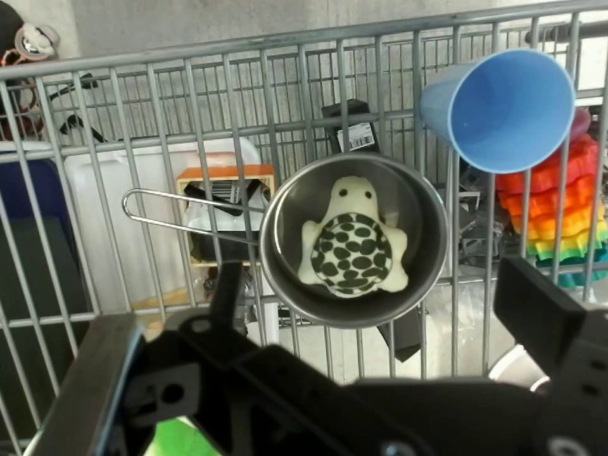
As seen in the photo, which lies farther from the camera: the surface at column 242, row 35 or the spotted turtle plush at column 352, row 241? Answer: the surface at column 242, row 35
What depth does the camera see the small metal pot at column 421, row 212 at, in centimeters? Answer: around 26.3 cm
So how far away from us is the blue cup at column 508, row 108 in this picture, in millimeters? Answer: around 228 mm
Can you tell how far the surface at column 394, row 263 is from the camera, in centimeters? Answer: around 27.4 cm
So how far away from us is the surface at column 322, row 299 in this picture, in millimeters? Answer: around 272 mm
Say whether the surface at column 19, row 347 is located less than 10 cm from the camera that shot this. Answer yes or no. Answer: no
